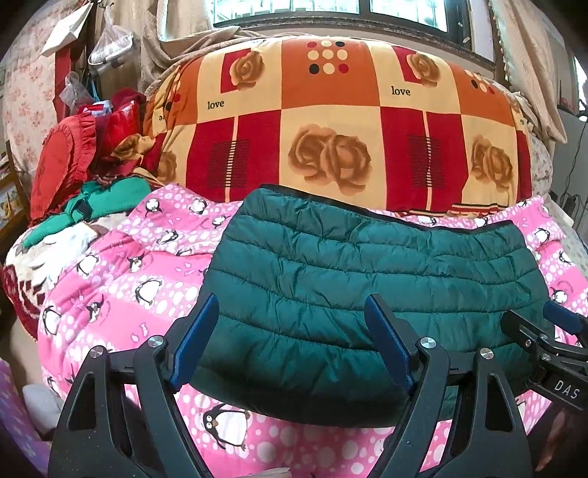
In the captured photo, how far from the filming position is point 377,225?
259mm

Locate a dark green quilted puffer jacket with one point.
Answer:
(367,257)

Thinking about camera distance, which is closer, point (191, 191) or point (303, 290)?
point (303, 290)

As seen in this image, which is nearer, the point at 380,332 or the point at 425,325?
the point at 380,332

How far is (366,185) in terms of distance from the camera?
514 mm

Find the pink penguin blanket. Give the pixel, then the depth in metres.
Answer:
(121,294), 0.286 metres

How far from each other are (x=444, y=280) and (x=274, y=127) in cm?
52.3

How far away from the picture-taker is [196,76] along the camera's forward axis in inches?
20.71

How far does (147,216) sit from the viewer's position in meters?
0.434

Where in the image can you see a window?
(330, 11)

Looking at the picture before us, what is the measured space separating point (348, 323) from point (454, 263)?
0.150 metres

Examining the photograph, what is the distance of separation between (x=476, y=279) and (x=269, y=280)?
0.239m

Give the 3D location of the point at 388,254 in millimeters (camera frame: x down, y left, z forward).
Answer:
(15, -102, 222)

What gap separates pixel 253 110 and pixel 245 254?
49.2 cm

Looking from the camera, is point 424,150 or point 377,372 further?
point 424,150

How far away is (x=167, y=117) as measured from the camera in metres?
0.562

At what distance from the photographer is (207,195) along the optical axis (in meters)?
0.569

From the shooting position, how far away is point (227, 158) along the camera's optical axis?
0.564m

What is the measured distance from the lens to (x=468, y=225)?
452mm

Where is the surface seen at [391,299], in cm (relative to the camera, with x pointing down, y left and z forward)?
(5.3, -9.1, 18.6)

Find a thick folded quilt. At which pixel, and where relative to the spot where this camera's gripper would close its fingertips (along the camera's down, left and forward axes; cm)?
[330, 121], offset (-33.3, -10.0, 37.6)
